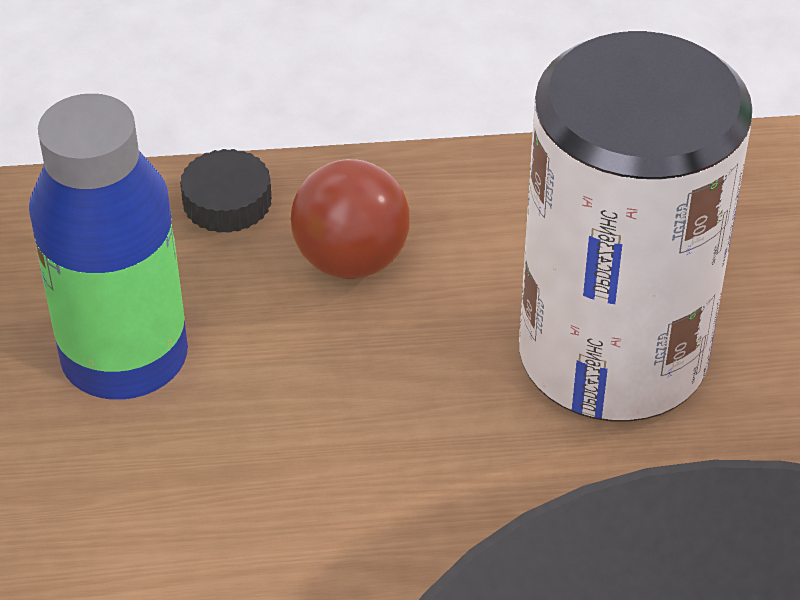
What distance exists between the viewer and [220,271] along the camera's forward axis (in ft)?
2.286

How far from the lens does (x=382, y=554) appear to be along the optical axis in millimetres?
612

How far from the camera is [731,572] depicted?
23.19 inches

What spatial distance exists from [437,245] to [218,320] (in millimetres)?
87

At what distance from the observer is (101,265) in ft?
1.991

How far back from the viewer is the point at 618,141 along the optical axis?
56.4 cm

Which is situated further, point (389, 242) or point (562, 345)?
point (389, 242)

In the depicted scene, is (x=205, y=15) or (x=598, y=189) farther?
(x=205, y=15)

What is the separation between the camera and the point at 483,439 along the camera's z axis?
644 mm

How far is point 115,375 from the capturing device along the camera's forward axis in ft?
2.121

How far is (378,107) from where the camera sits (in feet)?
5.852

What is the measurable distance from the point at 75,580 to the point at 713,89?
25.2cm

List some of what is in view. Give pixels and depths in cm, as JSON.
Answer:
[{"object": "can", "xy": [629, 221], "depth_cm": 57.4}, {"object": "ball", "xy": [350, 219], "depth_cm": 66.3}]

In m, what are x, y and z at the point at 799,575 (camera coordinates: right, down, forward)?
(0.123, 0.085, 0.587)

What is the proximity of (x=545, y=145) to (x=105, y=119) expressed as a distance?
0.450 feet

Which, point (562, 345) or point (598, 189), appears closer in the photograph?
point (598, 189)

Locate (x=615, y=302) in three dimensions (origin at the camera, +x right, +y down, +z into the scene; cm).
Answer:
(6.8, 0.1, 60.1)

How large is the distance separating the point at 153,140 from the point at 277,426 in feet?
3.731
